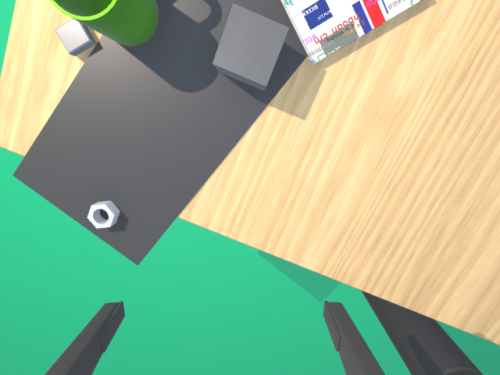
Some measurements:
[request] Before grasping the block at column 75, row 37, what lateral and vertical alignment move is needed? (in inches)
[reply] left 7.4 inches, then up 6.2 inches
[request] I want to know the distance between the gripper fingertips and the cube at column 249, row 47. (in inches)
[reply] 10.2 inches
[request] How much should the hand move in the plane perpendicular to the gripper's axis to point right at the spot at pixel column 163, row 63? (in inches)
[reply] left 3.5 inches, then up 5.1 inches
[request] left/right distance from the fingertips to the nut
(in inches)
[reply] left 7.5 inches
